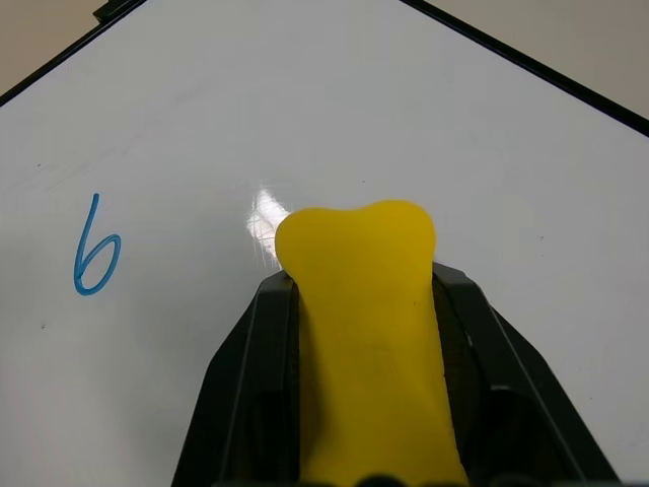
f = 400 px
Operator: Say which is nearer to the lens: the spot at 158,108 or the spot at 444,274.
(1) the spot at 444,274 (2) the spot at 158,108
Robot: 1
Operator: Which is at less depth: the spot at 436,413 or the spot at 402,121?
(1) the spot at 436,413 (2) the spot at 402,121
Robot: 1
Operator: How far is the spot at 349,271 from me, looking through this camera?
(1) 4 cm (2) 13 cm (3) 9 cm (4) 6 cm
Robot: 3
Operator: Say how far the spot at 436,413 is from the spot at 158,108.
(1) 25 cm (2) 7 cm (3) 14 cm (4) 4 cm
Robot: 3
Operator: So how far is the spot at 402,121 from the spot at 349,271?
(1) 2 cm (2) 7 cm (3) 4 cm
Robot: 2
Operator: Estimate the distance between the camera and the spot at 595,131.
(1) 6 cm (2) 25 cm (3) 3 cm (4) 12 cm
Robot: 4
